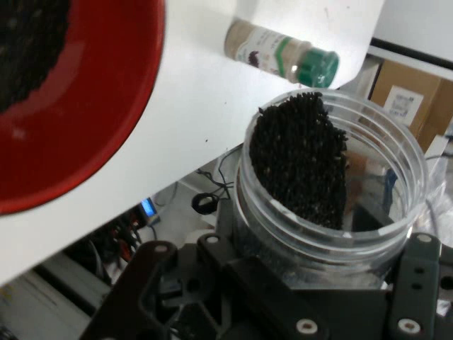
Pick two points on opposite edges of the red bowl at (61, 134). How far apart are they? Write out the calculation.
True size ≈ 5.5 cm
Opposite edges: (44, 83), (127, 135)
Size in pixels = √((127 − 44)² + (135 − 83)²) = 98 px
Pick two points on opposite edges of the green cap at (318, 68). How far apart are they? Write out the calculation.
True size ≈ 3.4 cm
Opposite edges: (299, 64), (335, 72)
Size in pixels = √((335 − 299)² + (72 − 64)²) = 37 px
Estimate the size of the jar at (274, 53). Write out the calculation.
True size ≈ 10.6 cm
Opposite edges: (226, 37), (335, 73)
Size in pixels = √((335 − 226)² + (73 − 37)²) = 115 px
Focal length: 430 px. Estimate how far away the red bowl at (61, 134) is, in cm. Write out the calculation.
Distance from the camera = focal length × true size ÷ size in pixels = 430 × 5.5 ÷ 98 = 24.1 cm
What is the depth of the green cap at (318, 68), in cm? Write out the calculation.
Distance from the camera = focal length × true size ÷ size in pixels = 430 × 3.4 ÷ 37 = 39.5 cm
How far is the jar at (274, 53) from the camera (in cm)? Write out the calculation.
Distance from the camera = focal length × true size ÷ size in pixels = 430 × 10.6 ÷ 115 = 39.6 cm
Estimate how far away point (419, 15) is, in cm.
86.0
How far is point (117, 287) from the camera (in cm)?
11.7
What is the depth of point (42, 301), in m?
0.594
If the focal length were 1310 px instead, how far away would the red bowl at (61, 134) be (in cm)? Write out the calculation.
Distance from the camera = focal length × true size ÷ size in pixels = 1310 × 5.5 ÷ 98 = 73.5 cm
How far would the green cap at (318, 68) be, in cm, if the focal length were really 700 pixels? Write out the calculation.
Distance from the camera = focal length × true size ÷ size in pixels = 700 × 3.4 ÷ 37 = 64.3 cm
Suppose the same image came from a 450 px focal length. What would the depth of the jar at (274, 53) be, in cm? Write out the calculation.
Distance from the camera = focal length × true size ÷ size in pixels = 450 × 10.6 ÷ 115 = 41.5 cm
